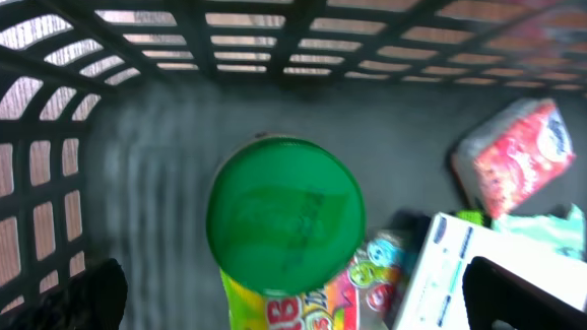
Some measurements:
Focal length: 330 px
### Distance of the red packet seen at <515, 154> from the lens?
21.4 cm

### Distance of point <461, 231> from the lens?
19.2 cm

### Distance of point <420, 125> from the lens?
22.8 cm

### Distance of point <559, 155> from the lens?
22.3 cm

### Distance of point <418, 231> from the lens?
22.1 cm

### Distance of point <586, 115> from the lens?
24.2 cm

